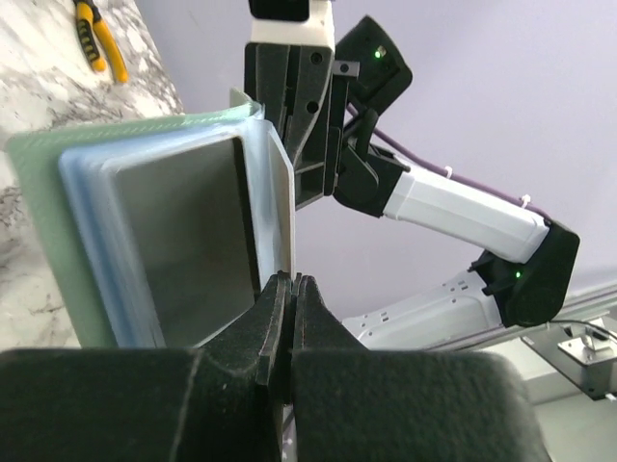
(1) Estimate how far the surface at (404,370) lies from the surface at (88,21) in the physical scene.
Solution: around 529 mm
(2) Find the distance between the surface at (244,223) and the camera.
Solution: around 173 mm
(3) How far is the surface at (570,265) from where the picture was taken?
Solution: around 394 mm
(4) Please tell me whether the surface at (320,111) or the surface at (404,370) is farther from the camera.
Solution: the surface at (320,111)
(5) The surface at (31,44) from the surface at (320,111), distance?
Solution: around 282 mm
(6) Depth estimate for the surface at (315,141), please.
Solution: around 266 mm
